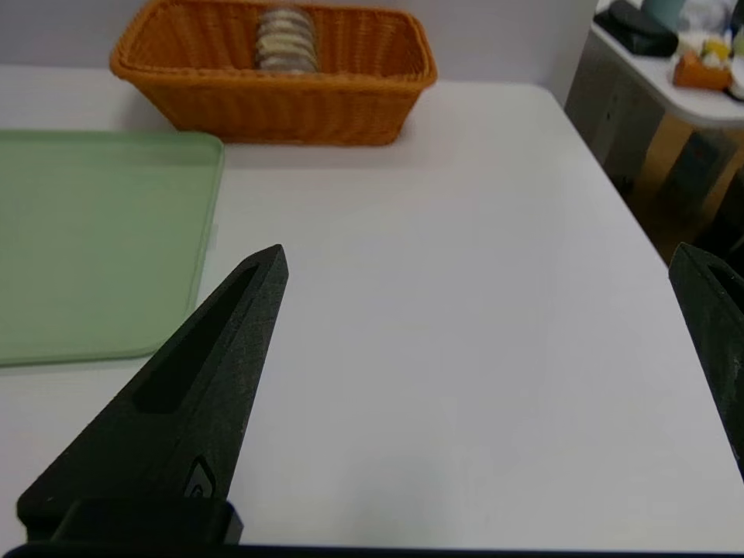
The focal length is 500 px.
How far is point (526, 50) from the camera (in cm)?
66.3
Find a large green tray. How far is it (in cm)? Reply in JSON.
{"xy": [73, 210], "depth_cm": 41.3}
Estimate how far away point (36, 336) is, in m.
0.329
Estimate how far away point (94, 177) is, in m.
0.444
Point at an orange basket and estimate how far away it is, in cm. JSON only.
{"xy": [183, 55], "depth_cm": 55.0}
